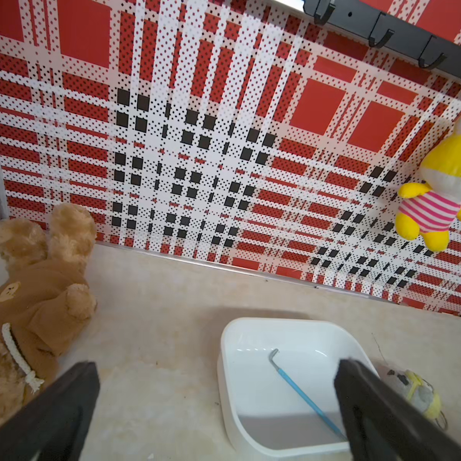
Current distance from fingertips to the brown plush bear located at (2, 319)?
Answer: 29.6 cm
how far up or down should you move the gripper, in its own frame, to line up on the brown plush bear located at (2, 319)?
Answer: down by 12.1 cm
